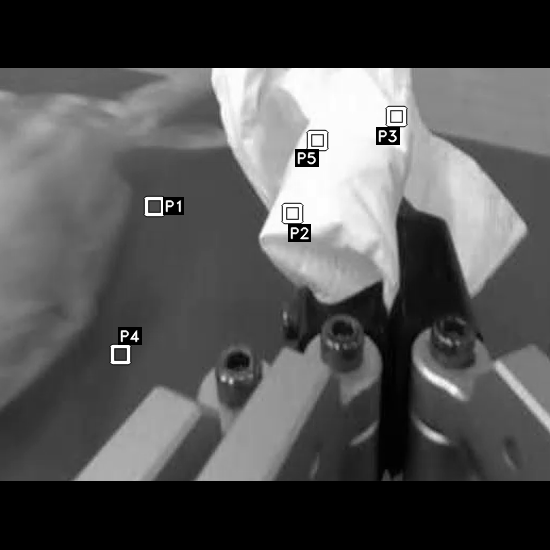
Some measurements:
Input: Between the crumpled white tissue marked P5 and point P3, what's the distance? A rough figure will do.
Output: 19 millimeters.
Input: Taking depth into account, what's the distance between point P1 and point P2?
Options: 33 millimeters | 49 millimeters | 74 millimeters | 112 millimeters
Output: 112 millimeters
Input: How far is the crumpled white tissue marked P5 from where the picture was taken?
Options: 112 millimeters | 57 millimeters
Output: 112 millimeters
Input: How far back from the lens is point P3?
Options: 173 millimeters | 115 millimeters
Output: 115 millimeters
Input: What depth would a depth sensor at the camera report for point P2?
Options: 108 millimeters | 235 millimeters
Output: 108 millimeters
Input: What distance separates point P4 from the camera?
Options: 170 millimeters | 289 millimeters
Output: 170 millimeters
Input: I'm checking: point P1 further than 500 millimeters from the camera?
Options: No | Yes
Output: No
